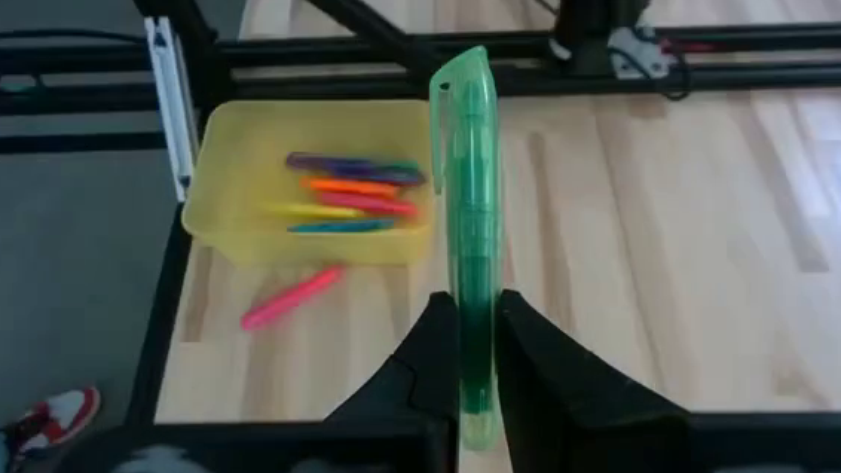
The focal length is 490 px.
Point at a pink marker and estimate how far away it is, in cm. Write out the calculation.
Location: (327, 277)
Opposite edges: (243, 325), (341, 269)
Size in the image = √((341 − 243)² + (325 − 269)²) = 113 px
Physical size ≈ 8.8 cm
Depth = focal length × physical size ÷ size in the image = 490 × 8.8 ÷ 113 = 38.2 cm
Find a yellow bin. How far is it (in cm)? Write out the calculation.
Location: (244, 182)
Opposite edges: (308, 101), (308, 261)
Size in the image = 261 − 101 = 160 px
Physical size ≈ 13.7 cm
Depth = focal length × physical size ÷ size in the image = 490 × 13.7 ÷ 160 = 42.0 cm
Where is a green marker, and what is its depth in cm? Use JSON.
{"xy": [465, 159], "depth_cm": 10.2}
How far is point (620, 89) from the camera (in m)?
0.483
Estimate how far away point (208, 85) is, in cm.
44.6
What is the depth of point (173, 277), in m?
0.401
